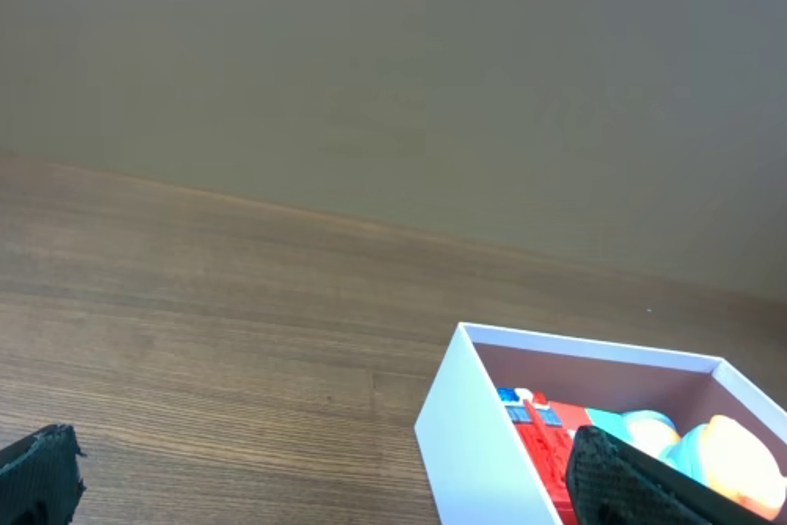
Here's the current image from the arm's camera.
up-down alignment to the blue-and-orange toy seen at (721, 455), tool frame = Down: 137 millimeters.
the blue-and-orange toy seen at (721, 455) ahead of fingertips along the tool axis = 131 millimeters.
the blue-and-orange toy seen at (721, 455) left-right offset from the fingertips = Right: 214 millimeters.
